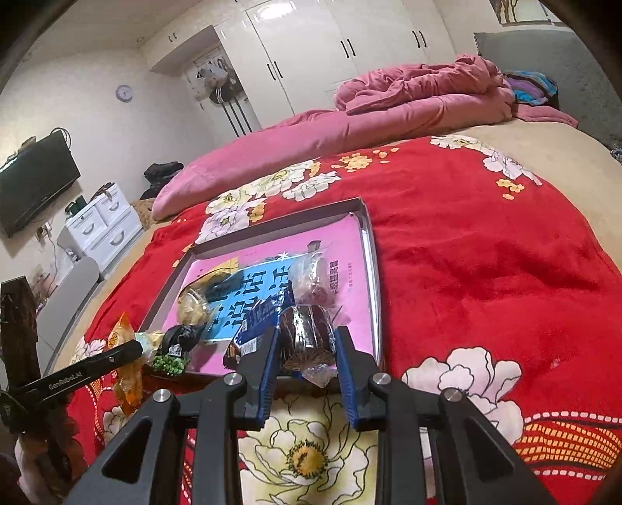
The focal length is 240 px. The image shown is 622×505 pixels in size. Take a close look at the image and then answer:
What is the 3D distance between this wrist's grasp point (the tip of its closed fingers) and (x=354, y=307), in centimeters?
8.9

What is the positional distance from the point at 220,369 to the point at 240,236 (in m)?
0.214

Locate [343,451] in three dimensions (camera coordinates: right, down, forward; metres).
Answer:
(0.022, 0.114, 0.120)

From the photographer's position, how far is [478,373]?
11.2 centimetres

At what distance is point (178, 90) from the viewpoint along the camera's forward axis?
2.206 metres

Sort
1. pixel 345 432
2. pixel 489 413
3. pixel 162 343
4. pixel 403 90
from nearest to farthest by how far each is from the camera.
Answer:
1. pixel 489 413
2. pixel 345 432
3. pixel 162 343
4. pixel 403 90

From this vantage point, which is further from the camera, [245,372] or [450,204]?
[450,204]

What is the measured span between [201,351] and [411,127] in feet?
2.304

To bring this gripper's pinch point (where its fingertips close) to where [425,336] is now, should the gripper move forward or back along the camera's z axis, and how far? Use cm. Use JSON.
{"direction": "forward", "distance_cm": 3.2}

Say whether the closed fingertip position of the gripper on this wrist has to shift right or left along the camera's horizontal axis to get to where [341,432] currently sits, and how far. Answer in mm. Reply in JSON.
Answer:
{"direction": "right", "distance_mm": 21}

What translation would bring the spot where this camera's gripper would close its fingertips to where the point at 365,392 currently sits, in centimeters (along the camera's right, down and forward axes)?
(1.8, 0.5, -5.7)

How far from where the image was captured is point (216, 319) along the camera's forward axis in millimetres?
265

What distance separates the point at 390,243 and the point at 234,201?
43.3cm

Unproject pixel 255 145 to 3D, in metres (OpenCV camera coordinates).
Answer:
(-0.161, -0.386, 0.646)

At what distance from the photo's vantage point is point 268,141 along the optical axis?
2.094 ft

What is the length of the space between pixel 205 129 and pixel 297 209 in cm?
341.2

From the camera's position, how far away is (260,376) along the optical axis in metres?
0.080

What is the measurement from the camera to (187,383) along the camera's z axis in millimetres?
203

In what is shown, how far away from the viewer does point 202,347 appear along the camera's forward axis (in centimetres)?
24.0

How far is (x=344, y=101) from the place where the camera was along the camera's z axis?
77.2 centimetres

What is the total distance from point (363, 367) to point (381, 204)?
0.846 ft

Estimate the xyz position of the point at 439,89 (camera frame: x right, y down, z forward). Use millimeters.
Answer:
(434, -605, 525)

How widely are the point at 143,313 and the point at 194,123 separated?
333.4 centimetres

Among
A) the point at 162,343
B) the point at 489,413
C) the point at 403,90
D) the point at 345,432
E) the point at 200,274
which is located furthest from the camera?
the point at 403,90

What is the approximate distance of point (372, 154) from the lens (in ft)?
1.465

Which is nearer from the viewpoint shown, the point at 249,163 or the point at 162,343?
the point at 162,343

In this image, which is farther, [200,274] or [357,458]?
[200,274]
